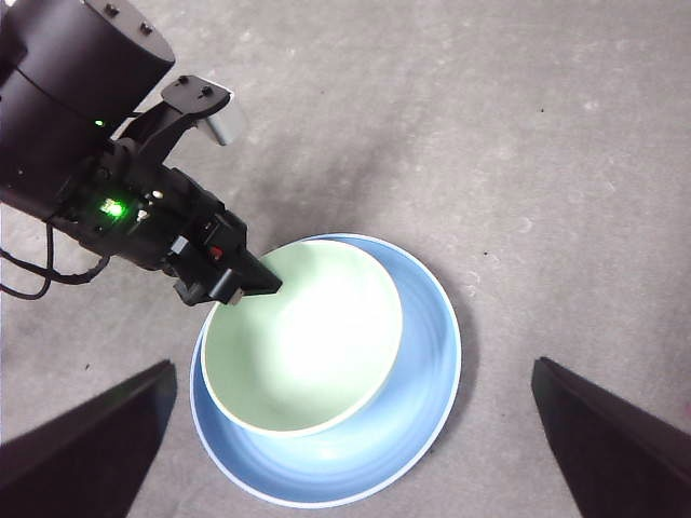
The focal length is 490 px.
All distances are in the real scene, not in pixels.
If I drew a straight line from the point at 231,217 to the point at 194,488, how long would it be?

My estimate is 195 millimetres.

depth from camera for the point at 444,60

About 516 millimetres.

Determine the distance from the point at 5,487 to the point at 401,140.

About 439 millimetres, straight-line.

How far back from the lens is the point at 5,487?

The depth is 70 millimetres.

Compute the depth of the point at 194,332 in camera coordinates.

The point at 194,332 sits about 411 millimetres away.

